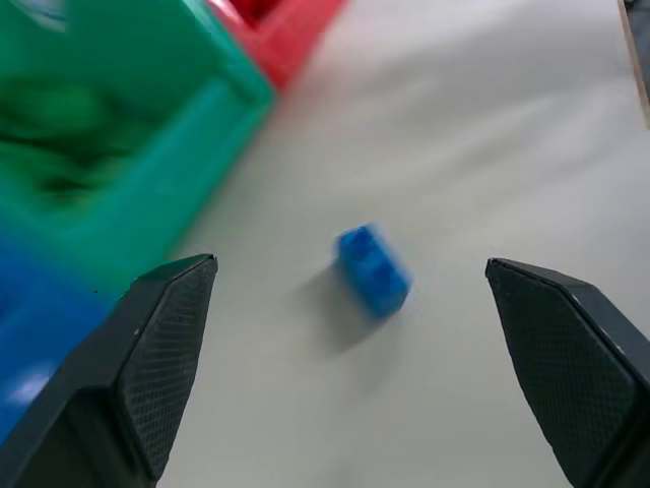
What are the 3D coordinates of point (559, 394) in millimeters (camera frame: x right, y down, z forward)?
(43, 27, 72)

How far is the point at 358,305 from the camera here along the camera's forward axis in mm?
173

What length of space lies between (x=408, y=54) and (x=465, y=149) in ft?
0.324

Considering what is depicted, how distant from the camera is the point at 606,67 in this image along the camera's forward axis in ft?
0.852

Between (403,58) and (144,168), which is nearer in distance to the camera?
(144,168)

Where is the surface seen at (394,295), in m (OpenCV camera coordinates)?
(0.027, 0.020, 0.158)

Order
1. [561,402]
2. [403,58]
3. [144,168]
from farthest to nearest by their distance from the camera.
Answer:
[403,58]
[144,168]
[561,402]

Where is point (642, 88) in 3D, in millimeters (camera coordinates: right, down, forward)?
(198, -98, 246)

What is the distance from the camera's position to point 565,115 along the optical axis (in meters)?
0.235

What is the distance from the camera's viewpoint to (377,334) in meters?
0.165

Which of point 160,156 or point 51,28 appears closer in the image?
point 160,156

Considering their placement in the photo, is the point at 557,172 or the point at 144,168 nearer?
the point at 144,168

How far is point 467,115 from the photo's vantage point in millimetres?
239

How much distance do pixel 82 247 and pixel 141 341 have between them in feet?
0.285

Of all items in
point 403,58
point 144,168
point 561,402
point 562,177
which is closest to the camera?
point 561,402

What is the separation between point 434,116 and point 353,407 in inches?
6.85

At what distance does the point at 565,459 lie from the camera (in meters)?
0.070

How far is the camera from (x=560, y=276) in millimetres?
80

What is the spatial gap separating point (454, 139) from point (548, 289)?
0.554 feet

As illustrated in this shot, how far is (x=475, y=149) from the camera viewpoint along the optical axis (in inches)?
8.70

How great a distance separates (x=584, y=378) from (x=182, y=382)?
7.1cm

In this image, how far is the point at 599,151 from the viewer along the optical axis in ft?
0.708
